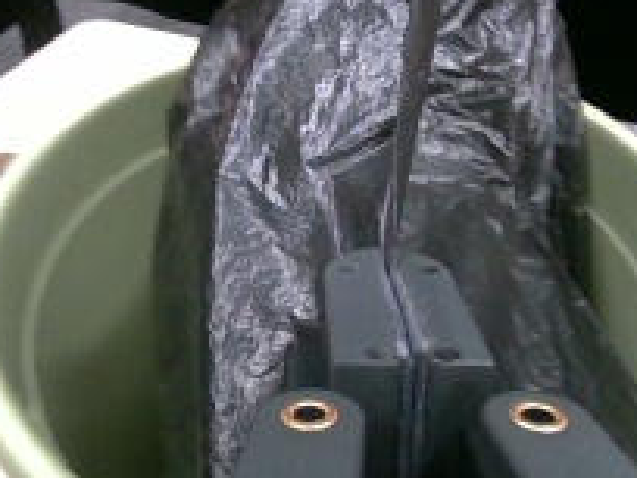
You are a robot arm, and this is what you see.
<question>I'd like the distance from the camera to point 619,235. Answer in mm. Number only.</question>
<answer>231</answer>
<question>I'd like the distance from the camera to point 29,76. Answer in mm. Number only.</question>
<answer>621</answer>
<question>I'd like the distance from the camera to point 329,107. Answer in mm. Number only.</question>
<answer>176</answer>
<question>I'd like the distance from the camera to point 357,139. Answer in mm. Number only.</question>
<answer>170</answer>
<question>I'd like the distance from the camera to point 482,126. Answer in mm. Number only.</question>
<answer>170</answer>
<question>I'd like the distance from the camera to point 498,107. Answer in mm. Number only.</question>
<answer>173</answer>
